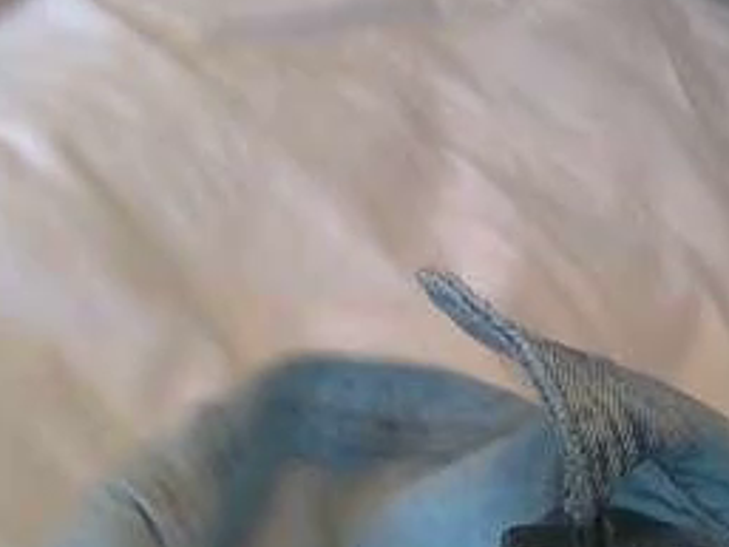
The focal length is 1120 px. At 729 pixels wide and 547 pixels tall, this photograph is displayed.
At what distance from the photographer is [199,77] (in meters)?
0.566

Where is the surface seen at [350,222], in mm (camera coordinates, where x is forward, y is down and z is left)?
(522, -23, 6)

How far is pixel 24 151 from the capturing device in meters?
0.447

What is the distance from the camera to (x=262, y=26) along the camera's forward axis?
68.5cm

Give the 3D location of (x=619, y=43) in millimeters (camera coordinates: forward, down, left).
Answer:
(1010, -212, -234)

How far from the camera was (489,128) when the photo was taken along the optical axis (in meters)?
0.727

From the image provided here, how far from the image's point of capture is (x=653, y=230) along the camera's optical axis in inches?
27.25

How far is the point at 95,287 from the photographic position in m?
0.408

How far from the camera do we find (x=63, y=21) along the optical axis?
0.578 metres

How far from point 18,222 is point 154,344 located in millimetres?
65

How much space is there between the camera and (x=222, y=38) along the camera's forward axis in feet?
2.119

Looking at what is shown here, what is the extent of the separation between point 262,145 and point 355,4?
0.963 feet

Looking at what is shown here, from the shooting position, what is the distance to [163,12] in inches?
25.06

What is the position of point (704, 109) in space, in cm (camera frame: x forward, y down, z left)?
(99.4, -15.1, -31.0)

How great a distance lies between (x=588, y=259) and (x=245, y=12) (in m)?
0.261

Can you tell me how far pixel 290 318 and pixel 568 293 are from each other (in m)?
0.157
